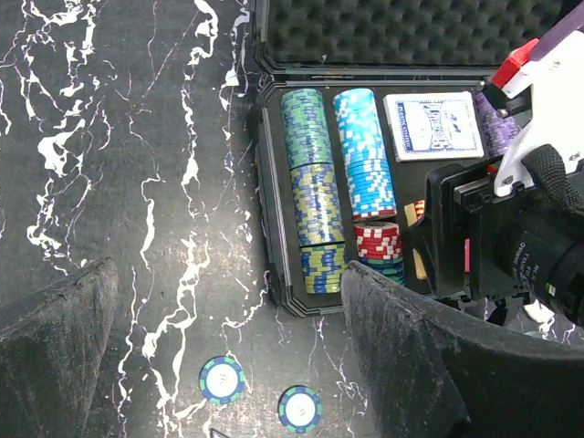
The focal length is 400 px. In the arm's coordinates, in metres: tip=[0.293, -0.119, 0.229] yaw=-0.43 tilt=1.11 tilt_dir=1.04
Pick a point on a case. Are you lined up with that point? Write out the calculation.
Case: at (396, 46)
Going straight down, the gripper lands at: (184, 294)
Gap right in the picture ≈ 0.195 m
Gap up in the picture ≈ 0.237 m
Picture right, in the arm's axes = (cos(yaw), sin(yaw)) = (cos(-0.43), sin(-0.43)) = (0.909, -0.417)
Picture up, in the arm's axes = (-sin(yaw), cos(yaw)) = (0.417, 0.909)
Move = gap right · picture right + gap up · picture up = 0.195 · (0.909, -0.417) + 0.237 · (0.417, 0.909) = (0.276, 0.134) m
Target = tip + move = (0.293, -0.119) + (0.276, 0.134) = (0.569, 0.015) m
Distance to move = √(0.276² + 0.134²) = 0.307 m
Lined up (within 0.02 m)? 0.307 ≥ 0.02, so no
